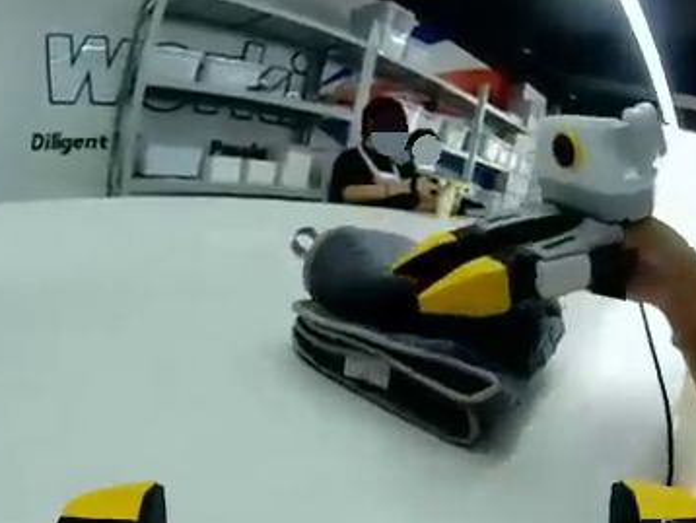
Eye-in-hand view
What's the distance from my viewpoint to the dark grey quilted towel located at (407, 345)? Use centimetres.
I'd estimate 22.1 cm.
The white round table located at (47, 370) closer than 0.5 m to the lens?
Yep
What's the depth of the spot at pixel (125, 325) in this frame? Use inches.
Its depth is about 11.4 in.
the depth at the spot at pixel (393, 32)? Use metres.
Roughly 2.765 m.
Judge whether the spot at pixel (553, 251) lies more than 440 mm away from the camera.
Nope
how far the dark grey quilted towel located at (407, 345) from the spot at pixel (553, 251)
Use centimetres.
roughly 9.8 cm
